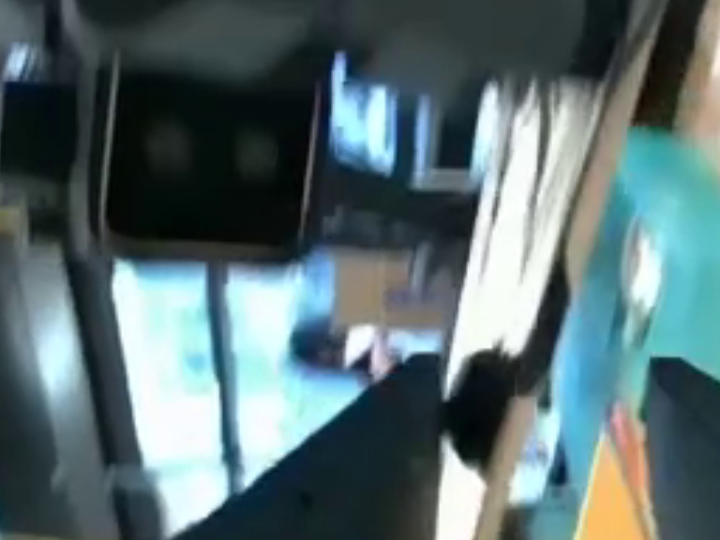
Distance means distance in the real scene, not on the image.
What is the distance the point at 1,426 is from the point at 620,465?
387.0cm

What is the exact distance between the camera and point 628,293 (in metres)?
0.599

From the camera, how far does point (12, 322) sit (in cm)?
379.9

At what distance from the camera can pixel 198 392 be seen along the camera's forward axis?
400.2 cm

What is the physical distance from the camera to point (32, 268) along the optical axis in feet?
12.125

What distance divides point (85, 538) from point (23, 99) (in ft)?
14.469

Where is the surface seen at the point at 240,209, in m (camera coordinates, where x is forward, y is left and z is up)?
(0.183, 0.023, 0.012)

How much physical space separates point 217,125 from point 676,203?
0.423 metres

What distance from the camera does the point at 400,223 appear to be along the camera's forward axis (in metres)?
0.668

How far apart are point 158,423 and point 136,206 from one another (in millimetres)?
4031

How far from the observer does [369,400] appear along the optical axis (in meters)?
0.091

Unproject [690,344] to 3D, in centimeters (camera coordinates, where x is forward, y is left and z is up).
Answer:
(52.2, -19.5, -4.4)

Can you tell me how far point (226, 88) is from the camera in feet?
0.595

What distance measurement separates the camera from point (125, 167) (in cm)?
17.7

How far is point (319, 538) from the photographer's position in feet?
0.210

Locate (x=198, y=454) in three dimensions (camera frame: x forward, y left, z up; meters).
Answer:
(4.136, 0.700, -0.808)
